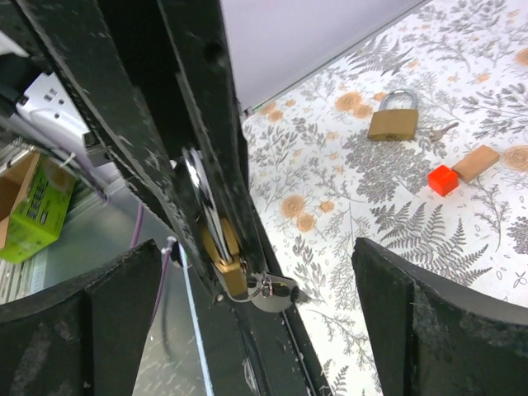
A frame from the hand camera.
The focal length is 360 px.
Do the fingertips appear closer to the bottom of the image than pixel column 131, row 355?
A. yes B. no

B

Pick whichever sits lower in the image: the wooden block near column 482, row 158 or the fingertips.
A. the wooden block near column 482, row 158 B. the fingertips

B

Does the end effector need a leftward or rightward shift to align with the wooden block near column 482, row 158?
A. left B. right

B

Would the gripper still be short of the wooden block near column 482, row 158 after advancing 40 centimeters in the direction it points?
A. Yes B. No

B

